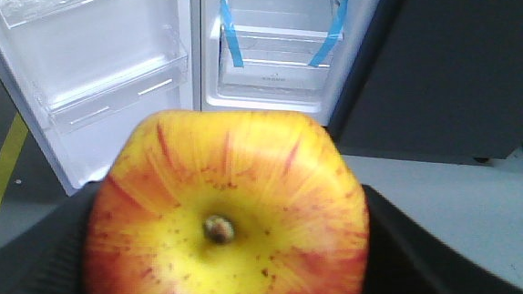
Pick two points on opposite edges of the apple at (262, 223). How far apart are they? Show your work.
Actual size: about 6.0 cm
Endpoints: (88, 223), (367, 223)
Apparent size = 367 - 88 = 279 px
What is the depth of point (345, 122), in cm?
115.8
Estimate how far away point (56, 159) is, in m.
0.968
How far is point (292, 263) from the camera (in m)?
0.083
